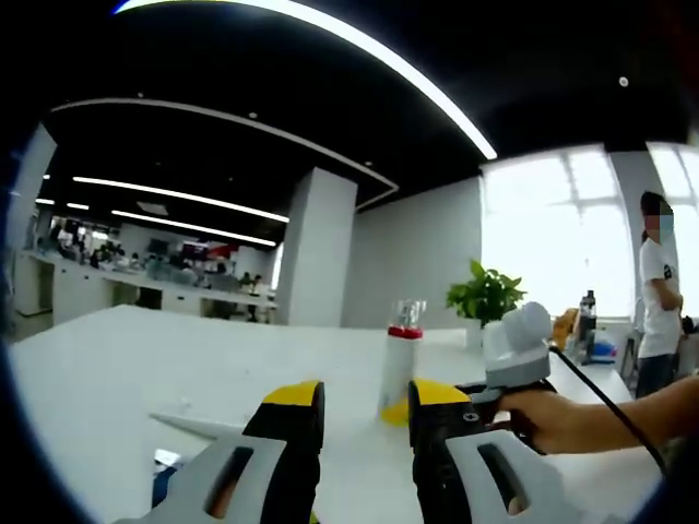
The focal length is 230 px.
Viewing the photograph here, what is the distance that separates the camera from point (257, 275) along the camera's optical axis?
4905 millimetres

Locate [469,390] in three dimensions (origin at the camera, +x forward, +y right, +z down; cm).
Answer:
(23.2, 13.0, 13.7)

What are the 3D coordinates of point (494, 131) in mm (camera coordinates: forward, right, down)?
(1866, 1470, -1595)

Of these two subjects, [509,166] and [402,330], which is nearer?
[402,330]

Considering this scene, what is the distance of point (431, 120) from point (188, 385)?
2749 mm

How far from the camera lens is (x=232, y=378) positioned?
31.3 cm

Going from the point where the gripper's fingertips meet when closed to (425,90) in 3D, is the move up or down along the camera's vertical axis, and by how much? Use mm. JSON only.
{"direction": "up", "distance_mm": 1533}

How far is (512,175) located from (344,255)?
7.935 feet

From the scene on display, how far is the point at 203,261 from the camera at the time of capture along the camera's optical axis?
4.120 metres

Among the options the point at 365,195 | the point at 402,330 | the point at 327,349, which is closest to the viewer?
the point at 402,330

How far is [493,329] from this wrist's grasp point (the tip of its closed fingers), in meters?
0.157

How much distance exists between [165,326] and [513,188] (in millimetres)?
3012

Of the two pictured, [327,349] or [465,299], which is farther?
[465,299]

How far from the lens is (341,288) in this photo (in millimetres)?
3097

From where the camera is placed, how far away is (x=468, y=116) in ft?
5.117

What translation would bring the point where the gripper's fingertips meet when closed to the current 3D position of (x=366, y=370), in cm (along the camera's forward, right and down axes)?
(37.1, 1.6, 16.3)

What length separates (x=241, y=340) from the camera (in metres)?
0.580

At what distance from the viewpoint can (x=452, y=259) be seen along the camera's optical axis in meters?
2.612

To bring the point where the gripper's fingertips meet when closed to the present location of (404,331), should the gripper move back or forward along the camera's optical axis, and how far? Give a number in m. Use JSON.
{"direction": "forward", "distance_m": 0.149}

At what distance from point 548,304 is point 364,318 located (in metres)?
2.744

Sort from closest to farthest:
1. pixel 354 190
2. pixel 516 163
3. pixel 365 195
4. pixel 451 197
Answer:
pixel 516 163
pixel 451 197
pixel 354 190
pixel 365 195

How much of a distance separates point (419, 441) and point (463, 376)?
0.513m

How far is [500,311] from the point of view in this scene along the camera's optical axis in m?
0.780

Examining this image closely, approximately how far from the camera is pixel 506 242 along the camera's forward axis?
2.119m

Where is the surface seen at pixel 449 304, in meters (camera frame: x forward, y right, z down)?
(0.979, 0.397, 0.124)

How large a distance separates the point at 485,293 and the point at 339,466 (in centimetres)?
85.2

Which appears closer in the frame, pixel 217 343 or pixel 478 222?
pixel 217 343
